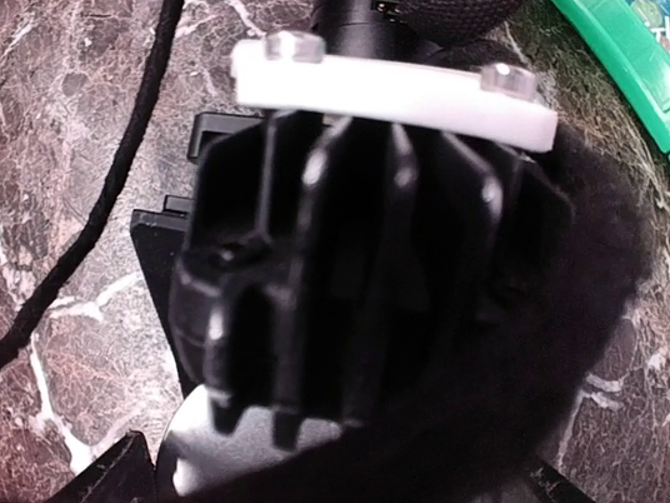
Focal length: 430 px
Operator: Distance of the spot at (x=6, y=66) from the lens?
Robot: 7.7 inches
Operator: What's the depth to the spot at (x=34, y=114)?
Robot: 7.3 inches
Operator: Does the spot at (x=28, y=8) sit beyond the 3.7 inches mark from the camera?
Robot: Yes
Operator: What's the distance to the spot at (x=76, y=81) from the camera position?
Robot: 7.5 inches
